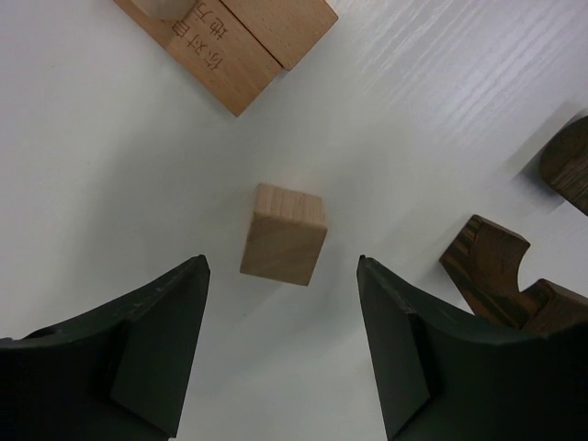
Operator: whats the distance gripper tips -> the small tan cube at (284,233)
In inches, please.
Robot: 0.6 inches
